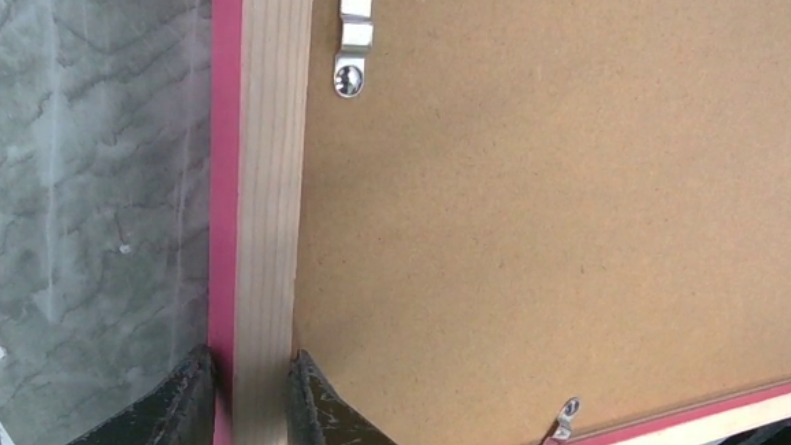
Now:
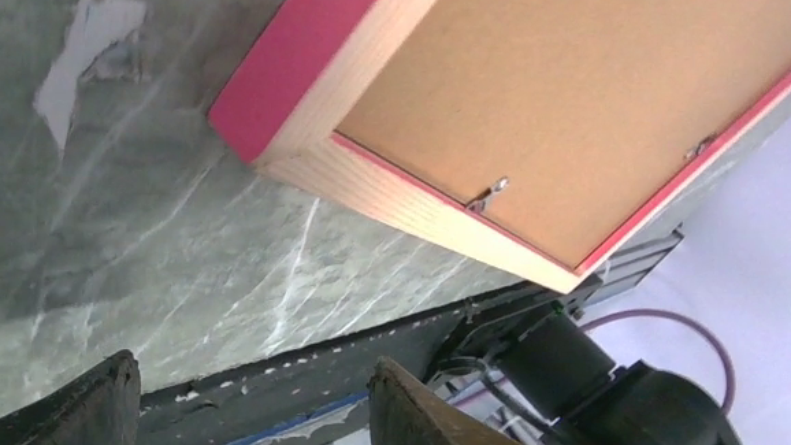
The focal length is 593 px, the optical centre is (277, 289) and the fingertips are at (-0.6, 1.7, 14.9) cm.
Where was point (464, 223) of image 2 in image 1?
out of view
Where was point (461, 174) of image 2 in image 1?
[502, 433]
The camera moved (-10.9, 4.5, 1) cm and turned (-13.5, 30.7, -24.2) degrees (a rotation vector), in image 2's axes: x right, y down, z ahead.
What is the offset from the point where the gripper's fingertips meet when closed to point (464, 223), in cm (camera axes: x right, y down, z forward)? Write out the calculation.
In image 1: out of view, so can't triangulate
Depth by eye: about 20.5 cm
Right of the camera = (x - centre x) * depth / focal length = (464 - 277) * 20.5 / 593 = 6.5 cm
Down from the camera = (y - centre y) * depth / focal length = (223 - 289) * 20.5 / 593 = -2.3 cm
From the fingertips = (right, down, depth) - fingertips = (6.5, -2.3, 20.5) - (-0.6, 1.7, 14.9) = (7.1, -4.0, 5.6) cm
Between the fingers? no
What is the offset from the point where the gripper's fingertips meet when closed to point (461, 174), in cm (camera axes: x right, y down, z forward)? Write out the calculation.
In image 1: (502, 433)
Lens distortion: small
Corrected for the turn = (502, 433) rotated by (13.5, -30.7, 24.2) degrees = (134, 298)
Shift in x = 134 - 461 = -327 px
Pixels from centre = 134 - 277 = -143 px
Depth = (focal length * move right - pixels from centre * move ahead) / shift = (593 * (-10.9) - (-143) * 1) / (-327) = (-6463.7 - (-143)) / (-327) = -6320.7 / (-327) = 19.3 cm
Right of the camera = (x - centre x) * depth / focal length = (461 - 277) * 19.3 / 593 = 6.0 cm
Down from the camera = (y - centre y) * depth / focal length = (174 - 289) * 19.3 / 593 = -3.7 cm
From the fingertips = (right, down, depth) - fingertips = (6.0, -3.7, 19.3) - (-0.6, 1.7, 14.9) = (6.6, -5.4, 4.4) cm
Between the fingers? no
